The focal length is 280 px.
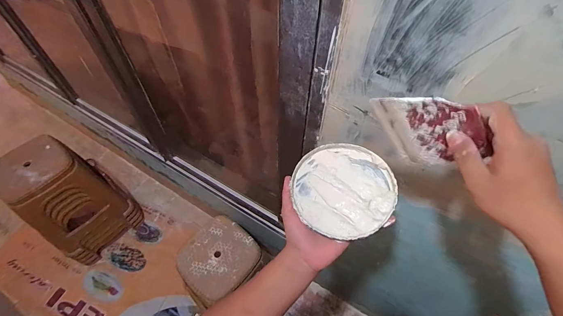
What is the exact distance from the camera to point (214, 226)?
1.176 m

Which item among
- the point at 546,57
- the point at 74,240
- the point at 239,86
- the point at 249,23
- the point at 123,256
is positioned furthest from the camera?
the point at 123,256

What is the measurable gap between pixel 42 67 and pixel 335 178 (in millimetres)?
1684

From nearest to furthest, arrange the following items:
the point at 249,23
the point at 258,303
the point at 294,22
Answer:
the point at 258,303
the point at 294,22
the point at 249,23

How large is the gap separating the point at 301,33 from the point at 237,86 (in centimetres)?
57.2

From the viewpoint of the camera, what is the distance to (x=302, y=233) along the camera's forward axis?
0.398m

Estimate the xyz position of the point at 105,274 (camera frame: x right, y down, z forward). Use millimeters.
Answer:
(-868, 574, 1394)

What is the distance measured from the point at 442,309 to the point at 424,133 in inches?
33.10

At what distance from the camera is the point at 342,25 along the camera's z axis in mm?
404

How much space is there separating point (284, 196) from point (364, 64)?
0.769ft

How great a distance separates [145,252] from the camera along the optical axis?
4.817ft

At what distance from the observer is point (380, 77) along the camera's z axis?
0.431m

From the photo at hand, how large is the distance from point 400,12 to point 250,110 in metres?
0.792

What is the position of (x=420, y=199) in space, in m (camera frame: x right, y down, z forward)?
(0.288, 0.085, 0.588)

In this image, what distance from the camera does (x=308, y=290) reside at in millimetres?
1374

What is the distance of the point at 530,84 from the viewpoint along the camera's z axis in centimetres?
33.0

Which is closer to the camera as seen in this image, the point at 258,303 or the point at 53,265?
the point at 258,303

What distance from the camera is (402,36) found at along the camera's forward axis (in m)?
0.371

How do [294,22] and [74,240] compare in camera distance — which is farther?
[74,240]

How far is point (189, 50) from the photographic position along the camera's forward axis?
1221 millimetres

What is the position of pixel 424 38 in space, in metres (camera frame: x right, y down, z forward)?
(0.182, -0.152, 0.358)

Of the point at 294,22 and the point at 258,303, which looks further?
the point at 294,22

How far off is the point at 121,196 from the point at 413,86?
54.08 inches
